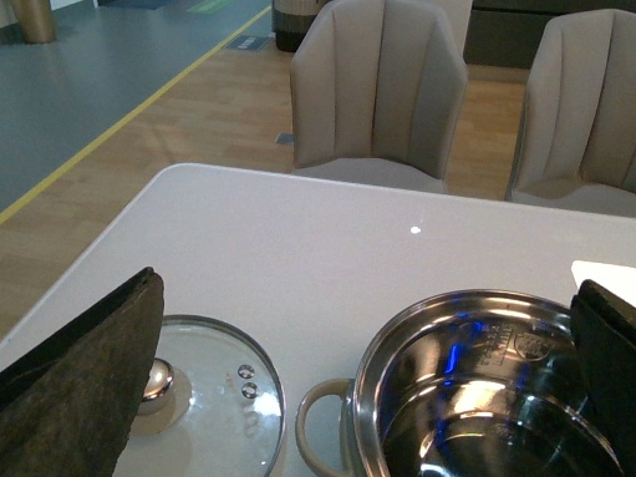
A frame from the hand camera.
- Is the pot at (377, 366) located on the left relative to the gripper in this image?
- no
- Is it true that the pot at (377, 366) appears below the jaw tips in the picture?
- Yes.
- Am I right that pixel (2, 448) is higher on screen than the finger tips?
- No.
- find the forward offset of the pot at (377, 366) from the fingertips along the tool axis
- 6.3 inches in the pointing direction.
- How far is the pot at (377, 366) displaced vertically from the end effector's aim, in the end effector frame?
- Offset is 8.5 inches down.
